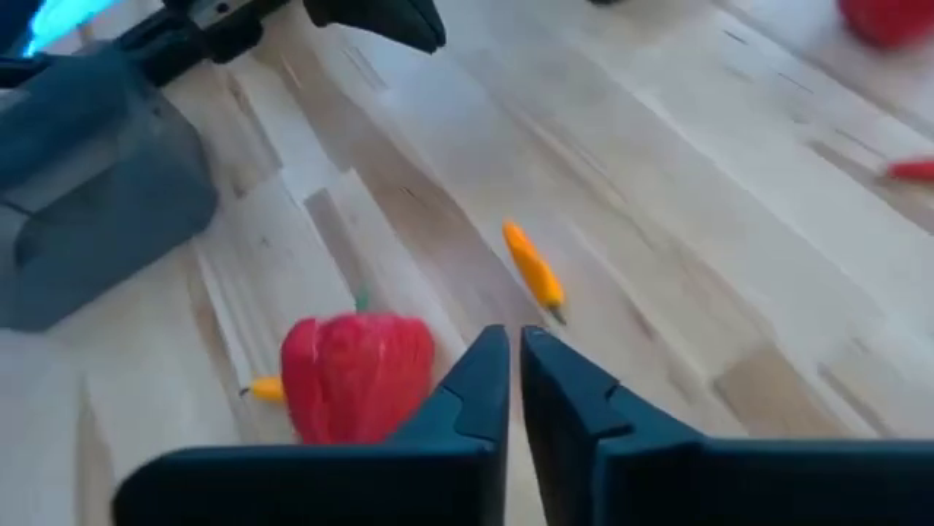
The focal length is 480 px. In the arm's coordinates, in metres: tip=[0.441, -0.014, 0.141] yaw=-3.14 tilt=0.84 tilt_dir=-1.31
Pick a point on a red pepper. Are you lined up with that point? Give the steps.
Red pepper: at (358, 357)
Where the gripper would land, going straight down: (576, 424)
Error right in the image ≈ -0.090 m
Error up in the image ≈ 0.024 m
Image right, in the arm's axes = (cos(yaw), sin(yaw)) = (cos(-3.14), sin(-3.14)) = (-1.000, -0.002)
Image up, in the arm's axes = (-sin(yaw), cos(yaw)) = (0.002, -1.000)
Move = error right × image right + error up × image up = -0.090 × (-1.000, -0.002) + 0.024 × (0.002, -1.000) = (0.090, -0.024) m
Goal = tip + move = (0.441, -0.014) + (0.090, -0.024) = (0.531, -0.038) m
Distance to move = √(0.090² + (-0.024)²) = 0.093 m
Lined up (within 0.02 m)? 0.093 ≥ 0.02, so no
